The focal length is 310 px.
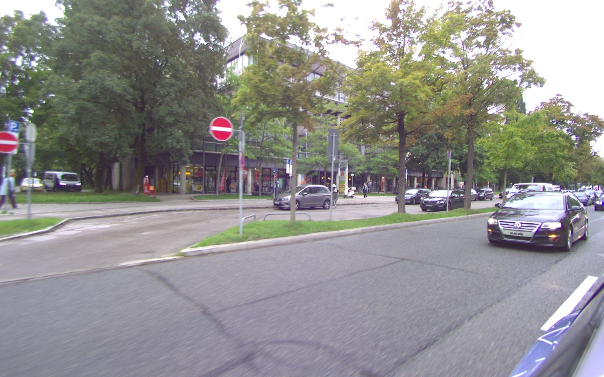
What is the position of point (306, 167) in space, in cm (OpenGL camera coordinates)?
(99, 182, -3412)

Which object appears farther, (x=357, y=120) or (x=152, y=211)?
(x=152, y=211)

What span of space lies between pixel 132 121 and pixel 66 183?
19686 millimetres

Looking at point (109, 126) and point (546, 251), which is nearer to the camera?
point (546, 251)

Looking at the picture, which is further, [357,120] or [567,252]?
[357,120]

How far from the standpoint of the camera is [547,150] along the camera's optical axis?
97.6ft

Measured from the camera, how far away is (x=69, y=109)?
14.1 metres

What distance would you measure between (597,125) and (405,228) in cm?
3019

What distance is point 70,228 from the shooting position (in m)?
9.98

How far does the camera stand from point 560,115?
29.8 m

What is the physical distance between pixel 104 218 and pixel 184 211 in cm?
451

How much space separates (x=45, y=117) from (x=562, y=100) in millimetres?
46906

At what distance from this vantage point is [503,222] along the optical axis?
26.6 feet

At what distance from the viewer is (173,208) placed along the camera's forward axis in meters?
17.0

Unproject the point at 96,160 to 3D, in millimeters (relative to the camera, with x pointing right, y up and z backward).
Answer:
(-19893, 2358, -30772)

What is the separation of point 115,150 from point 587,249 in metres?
20.2

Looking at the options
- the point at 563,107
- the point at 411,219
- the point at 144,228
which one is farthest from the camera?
the point at 563,107

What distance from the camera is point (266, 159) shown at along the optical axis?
31.8 m

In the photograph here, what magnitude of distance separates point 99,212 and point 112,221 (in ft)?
8.61

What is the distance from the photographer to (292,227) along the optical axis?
31.9 feet

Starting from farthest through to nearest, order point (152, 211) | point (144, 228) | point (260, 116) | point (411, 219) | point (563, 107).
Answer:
point (563, 107) → point (152, 211) → point (411, 219) → point (144, 228) → point (260, 116)

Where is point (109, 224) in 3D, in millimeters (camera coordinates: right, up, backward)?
(-6648, -1363, -11047)

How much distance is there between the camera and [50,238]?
27.2 feet
